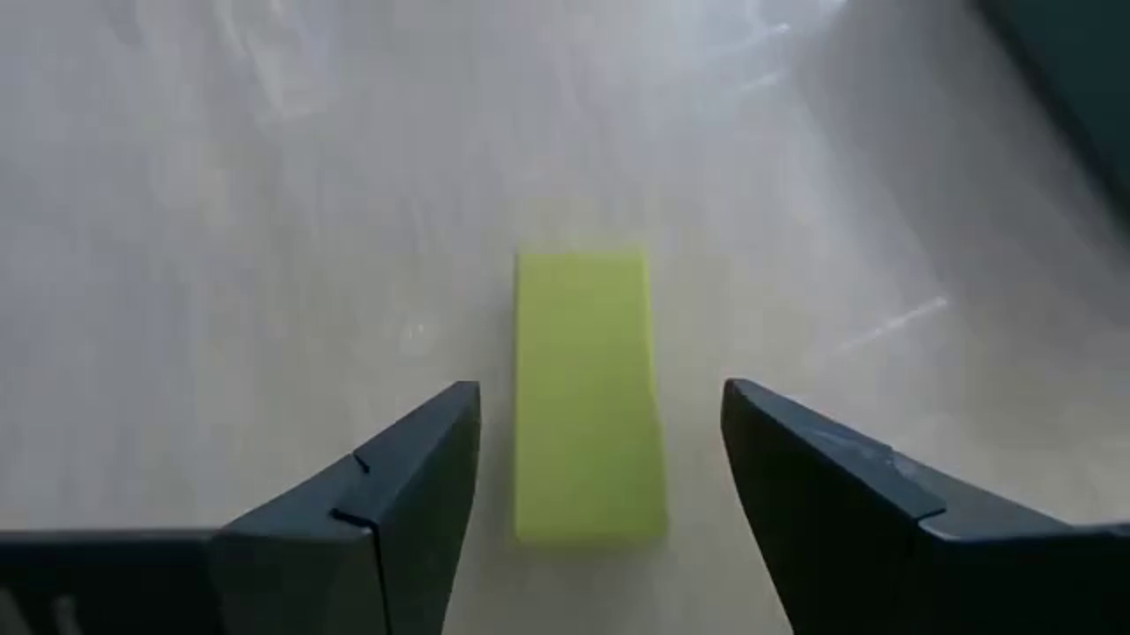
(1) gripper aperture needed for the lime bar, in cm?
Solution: 3.0 cm
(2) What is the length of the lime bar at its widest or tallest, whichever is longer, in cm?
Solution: 6.5 cm
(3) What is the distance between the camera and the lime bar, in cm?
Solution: 12.4 cm
